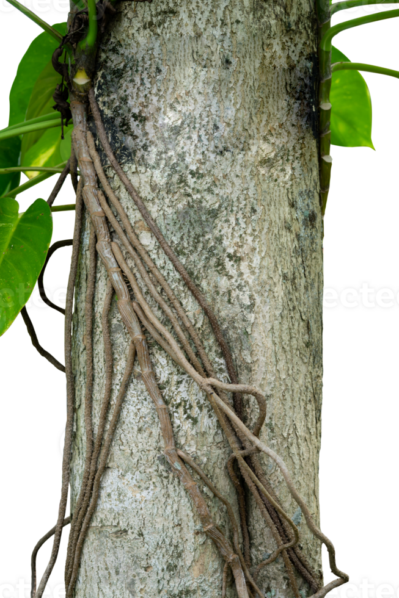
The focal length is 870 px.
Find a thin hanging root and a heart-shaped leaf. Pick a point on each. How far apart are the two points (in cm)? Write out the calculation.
Thin hanging root: pixel (186, 321), depth ≈ 82.9 cm
Heart-shaped leaf: pixel (31, 72), depth ≈ 104.2 cm
Offset in the image plane ≈ 34.8 cm
Depth offset = 104.2 − 82.9 = 21.3 cm
Straight-line distance = √(offset in the image plane² + depth offset²) = √(34.8² + 21.3²) = 40.8 cm
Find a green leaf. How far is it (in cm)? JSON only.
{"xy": [36, 110], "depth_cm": 103.3}
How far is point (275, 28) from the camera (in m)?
0.862
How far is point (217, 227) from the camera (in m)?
0.845
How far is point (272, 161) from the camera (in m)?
0.864
